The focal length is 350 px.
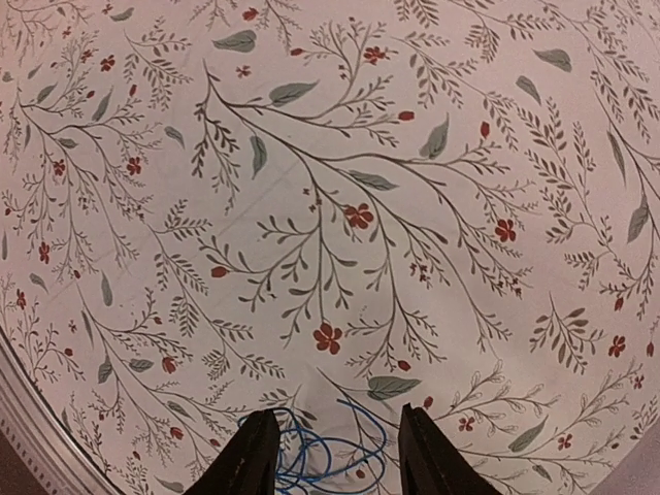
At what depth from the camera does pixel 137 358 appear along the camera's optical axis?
0.22 meters

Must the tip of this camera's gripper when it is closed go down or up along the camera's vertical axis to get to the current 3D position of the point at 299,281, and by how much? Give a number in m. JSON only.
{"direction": "up", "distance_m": 0.031}

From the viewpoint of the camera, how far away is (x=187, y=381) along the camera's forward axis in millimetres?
218

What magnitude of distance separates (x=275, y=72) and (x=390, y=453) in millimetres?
262

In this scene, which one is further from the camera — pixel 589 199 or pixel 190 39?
pixel 190 39

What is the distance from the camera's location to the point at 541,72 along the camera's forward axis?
0.626ft

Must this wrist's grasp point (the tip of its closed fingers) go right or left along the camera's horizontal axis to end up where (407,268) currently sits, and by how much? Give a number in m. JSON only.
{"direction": "right", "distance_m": 0.043}

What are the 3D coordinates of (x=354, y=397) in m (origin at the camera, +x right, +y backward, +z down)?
(0.014, -0.206, 0.095)

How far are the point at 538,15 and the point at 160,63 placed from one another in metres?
0.28

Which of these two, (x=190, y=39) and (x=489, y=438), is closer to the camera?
(x=489, y=438)

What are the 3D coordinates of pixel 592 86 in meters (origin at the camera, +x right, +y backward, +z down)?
(0.187, -0.186, -0.114)

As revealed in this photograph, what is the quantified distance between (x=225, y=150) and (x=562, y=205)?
0.22m

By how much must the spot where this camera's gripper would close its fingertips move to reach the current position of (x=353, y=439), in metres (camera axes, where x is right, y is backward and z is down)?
(0.013, -0.113, 0.075)

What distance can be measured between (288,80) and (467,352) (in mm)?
205

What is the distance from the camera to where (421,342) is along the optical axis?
202 millimetres

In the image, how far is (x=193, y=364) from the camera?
0.22m

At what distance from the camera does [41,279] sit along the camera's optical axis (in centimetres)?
23.3

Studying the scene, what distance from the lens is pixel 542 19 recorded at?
189mm

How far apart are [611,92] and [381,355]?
0.25m

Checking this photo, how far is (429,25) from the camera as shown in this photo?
0.20 meters

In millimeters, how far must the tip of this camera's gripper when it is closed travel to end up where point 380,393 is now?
121

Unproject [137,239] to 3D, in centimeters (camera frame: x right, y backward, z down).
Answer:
(-13.6, -22.1, -0.4)

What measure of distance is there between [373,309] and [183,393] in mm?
146

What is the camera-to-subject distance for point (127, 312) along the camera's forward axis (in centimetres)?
22.2
